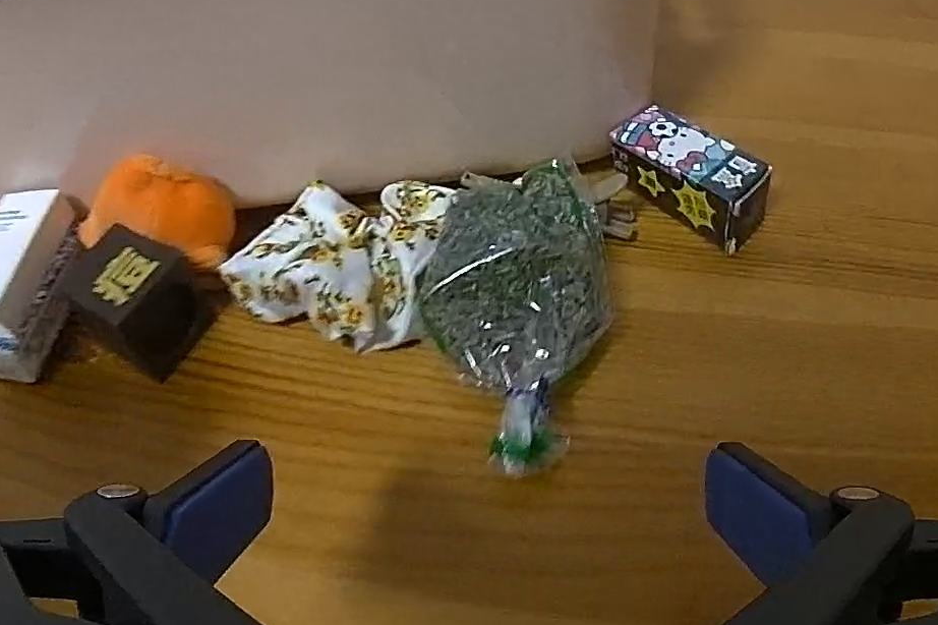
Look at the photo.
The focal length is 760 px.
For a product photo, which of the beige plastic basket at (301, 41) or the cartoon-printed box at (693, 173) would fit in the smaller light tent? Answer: the cartoon-printed box
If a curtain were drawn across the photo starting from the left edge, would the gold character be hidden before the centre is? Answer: yes
